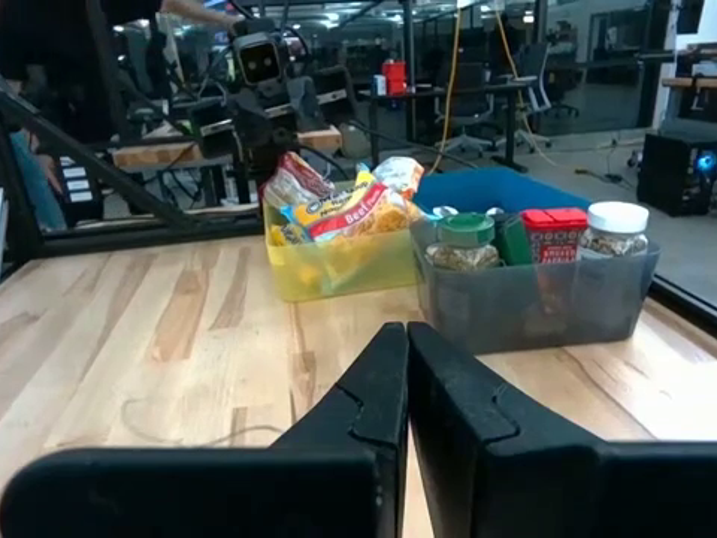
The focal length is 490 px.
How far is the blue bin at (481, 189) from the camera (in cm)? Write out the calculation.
Actual span ≈ 6.0 cm
Edges: (501, 206), (502, 168)
Apparent span = √((502 − 501)² + (206 − 168)²) = 38 px
Distance = focal length × actual span / apparent span = 490 × 6.0 / 38 = 77.4 cm
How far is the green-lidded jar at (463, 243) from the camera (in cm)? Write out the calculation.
Actual span ≈ 4.7 cm
Edges: (463, 214), (463, 271)
Apparent span = 271 − 214 = 57 px
Distance = focal length × actual span / apparent span = 490 × 4.7 / 57 = 40.4 cm
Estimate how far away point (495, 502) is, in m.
0.054
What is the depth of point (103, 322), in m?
0.507
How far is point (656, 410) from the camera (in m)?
0.331
